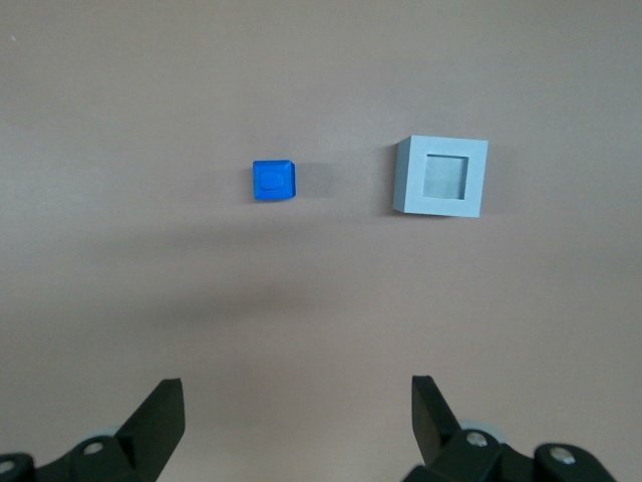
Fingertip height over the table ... 39 cm.
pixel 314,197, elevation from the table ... 0 cm.
